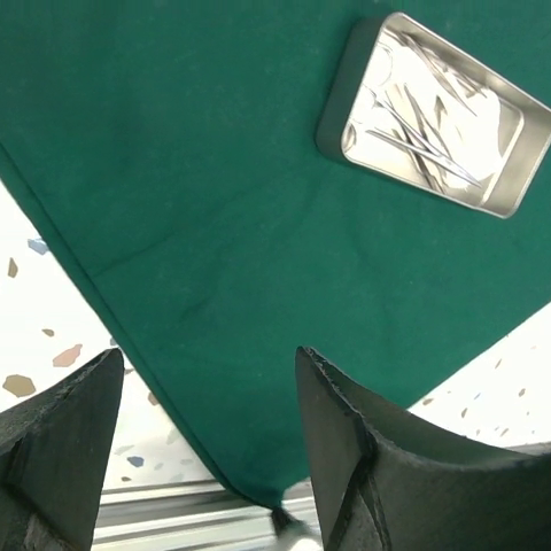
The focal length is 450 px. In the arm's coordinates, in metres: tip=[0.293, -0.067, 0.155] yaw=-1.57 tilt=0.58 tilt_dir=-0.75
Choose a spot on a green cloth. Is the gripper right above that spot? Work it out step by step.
Green cloth: pixel (147, 126)
Spot straight below the gripper: (120, 228)
Offset right in the image ≈ 0.020 m
Offset up in the image ≈ 0.057 m
Image right, in the arm's axes = (cos(yaw), sin(yaw)) = (cos(-1.57), sin(-1.57)) = (0.001, -1.000)
Image up, in the arm's axes = (-sin(yaw), cos(yaw)) = (1.000, 0.001)
Move = offset right × image right + offset up × image up = 0.020 × (0.001, -1.000) + 0.057 × (1.000, 0.001) = (0.057, -0.020) m
New position = tip + move = (0.293, -0.067) + (0.057, -0.020) = (0.350, -0.087) m
Length of the move = √(0.057² + (-0.020)²) = 0.060 m
Lined up (within 0.02 m)? 0.060 ≥ 0.02, so no
